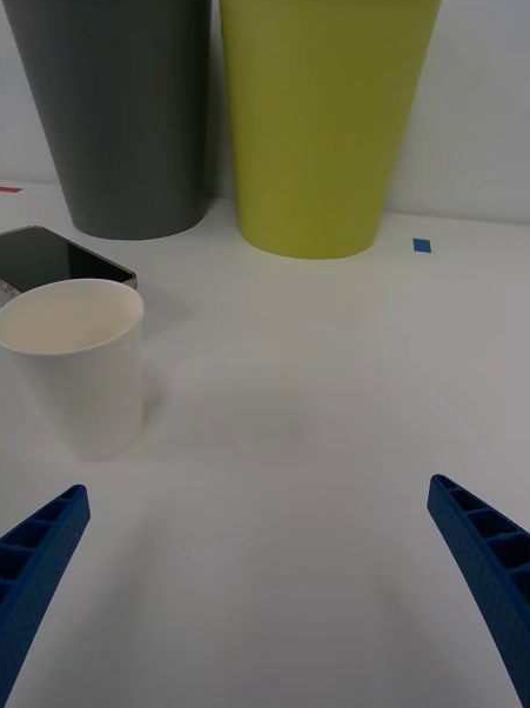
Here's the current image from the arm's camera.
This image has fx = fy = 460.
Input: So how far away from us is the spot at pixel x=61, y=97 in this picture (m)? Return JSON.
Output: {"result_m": 0.42}
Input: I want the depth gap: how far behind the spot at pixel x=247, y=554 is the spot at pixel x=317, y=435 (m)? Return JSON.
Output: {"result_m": 0.06}
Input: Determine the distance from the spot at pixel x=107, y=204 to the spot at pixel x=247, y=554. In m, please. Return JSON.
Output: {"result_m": 0.40}
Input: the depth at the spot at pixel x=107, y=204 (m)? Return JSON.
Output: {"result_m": 0.48}
